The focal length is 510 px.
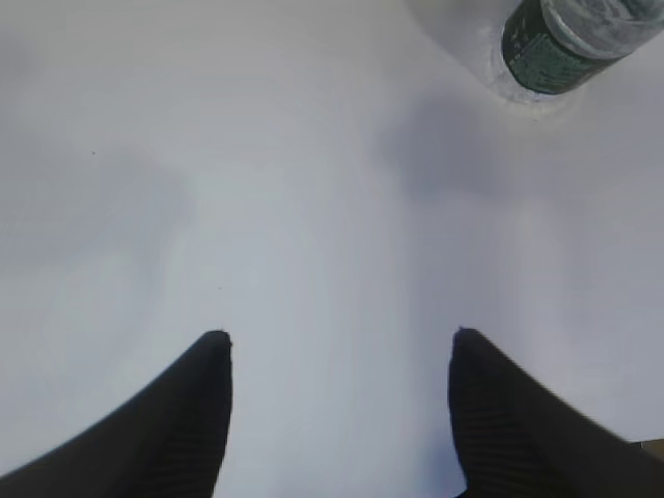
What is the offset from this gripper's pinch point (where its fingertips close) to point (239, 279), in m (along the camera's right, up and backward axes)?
(-0.059, 0.003, -0.189)

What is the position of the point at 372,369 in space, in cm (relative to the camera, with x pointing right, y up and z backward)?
(2.5, -8.3, -30.9)

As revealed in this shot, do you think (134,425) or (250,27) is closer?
(134,425)

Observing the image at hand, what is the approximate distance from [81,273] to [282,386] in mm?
138

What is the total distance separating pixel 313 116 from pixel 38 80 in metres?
0.166

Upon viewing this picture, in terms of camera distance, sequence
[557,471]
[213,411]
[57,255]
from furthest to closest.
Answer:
1. [57,255]
2. [213,411]
3. [557,471]

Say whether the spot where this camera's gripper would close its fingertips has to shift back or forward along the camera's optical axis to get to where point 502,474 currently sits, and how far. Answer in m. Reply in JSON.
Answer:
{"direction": "back", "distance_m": 0.031}

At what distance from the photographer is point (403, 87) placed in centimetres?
31.5

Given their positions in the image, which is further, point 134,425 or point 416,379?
point 416,379

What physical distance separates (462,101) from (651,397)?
0.215 metres

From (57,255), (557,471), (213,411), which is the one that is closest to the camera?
(557,471)

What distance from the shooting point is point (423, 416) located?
1.014ft

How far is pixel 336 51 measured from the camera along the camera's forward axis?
31.5cm

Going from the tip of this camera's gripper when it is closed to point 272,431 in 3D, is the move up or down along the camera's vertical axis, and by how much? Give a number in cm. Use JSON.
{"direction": "down", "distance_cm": 8.7}

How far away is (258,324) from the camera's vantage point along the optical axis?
12.14 inches

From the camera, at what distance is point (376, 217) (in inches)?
12.31

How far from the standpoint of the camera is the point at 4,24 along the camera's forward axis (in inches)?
12.22

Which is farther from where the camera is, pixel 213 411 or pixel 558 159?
pixel 558 159

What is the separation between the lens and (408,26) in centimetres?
31.6

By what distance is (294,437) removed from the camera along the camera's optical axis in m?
0.306

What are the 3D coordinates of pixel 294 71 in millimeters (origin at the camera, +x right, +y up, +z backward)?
(-23, 99, -314)

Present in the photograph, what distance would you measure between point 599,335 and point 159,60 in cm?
31.6

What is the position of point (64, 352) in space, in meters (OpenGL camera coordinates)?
(-0.158, -0.071, -0.305)

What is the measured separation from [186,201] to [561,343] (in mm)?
244

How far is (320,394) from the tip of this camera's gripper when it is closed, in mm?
199

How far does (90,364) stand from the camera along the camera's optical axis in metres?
0.305

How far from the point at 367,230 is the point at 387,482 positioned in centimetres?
15.1
